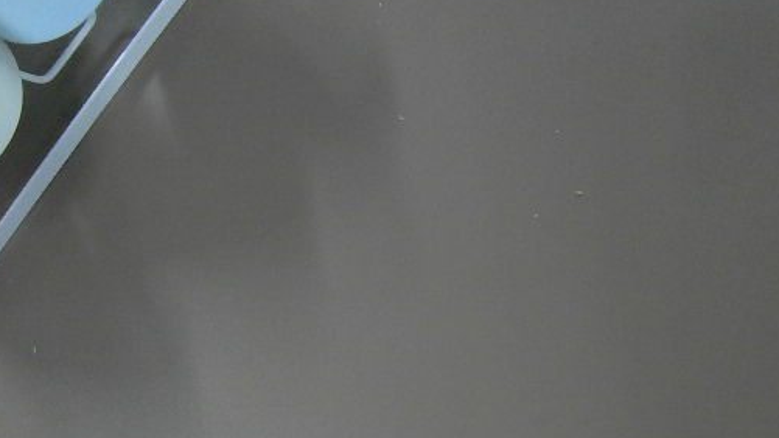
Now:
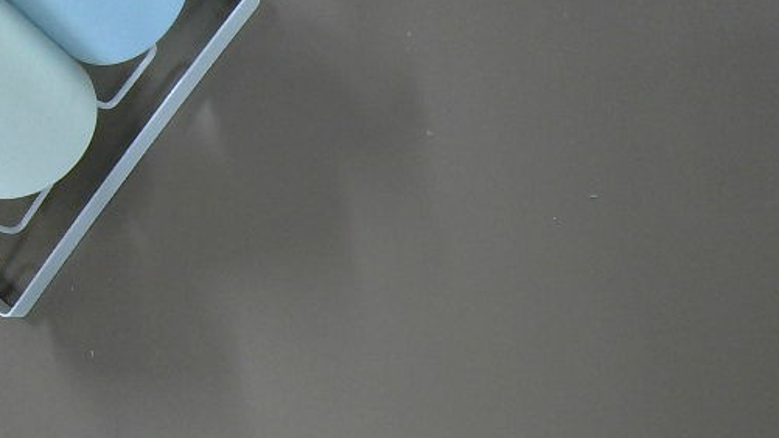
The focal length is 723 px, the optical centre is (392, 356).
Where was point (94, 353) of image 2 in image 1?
[36, 349]
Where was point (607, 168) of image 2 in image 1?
[592, 163]
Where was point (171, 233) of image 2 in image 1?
[118, 221]
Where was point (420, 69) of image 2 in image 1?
[391, 45]
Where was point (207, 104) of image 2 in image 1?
[155, 78]
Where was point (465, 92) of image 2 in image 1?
[440, 73]
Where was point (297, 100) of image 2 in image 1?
[255, 76]
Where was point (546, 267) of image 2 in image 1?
[523, 270]
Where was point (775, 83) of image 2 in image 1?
[778, 73]
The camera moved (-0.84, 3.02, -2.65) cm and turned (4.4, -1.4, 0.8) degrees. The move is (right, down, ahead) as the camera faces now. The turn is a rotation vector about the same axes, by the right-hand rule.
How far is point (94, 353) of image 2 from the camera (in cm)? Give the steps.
Match in image 1: (36, 349)
Lens distortion: small
With the camera's turn undone = (36, 349) rotated by (-4.4, 1.4, -0.8) degrees = (57, 409)
Parallax in y = 409 - 353 = 56 px
Pixels from centre = 409 - 356 = 53 px
Depth = (focal length * move down - pixels from centre * move ahead) / parallax = (723 * 3.02 - 53 * (-2.65)) / 56 = (2183.46 - (-140.45)) / 56 = 2323.91 / 56 = 41.5 cm
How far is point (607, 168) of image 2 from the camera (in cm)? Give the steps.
Match in image 1: (592, 163)
Lens distortion: small
With the camera's turn undone = (592, 163) rotated by (-4.4, 1.4, -0.8) degrees = (605, 217)
Parallax in y = 217 - 168 = 49 px
Pixels from centre = 217 - 356 = -139 px
Depth = (focal length * move down - pixels from centre * move ahead) / parallax = (723 * 3.02 - (-139) * (-2.65)) / 49 = (2183.46 - 368.35) / 49 = 1815.11 / 49 = 37.0 cm
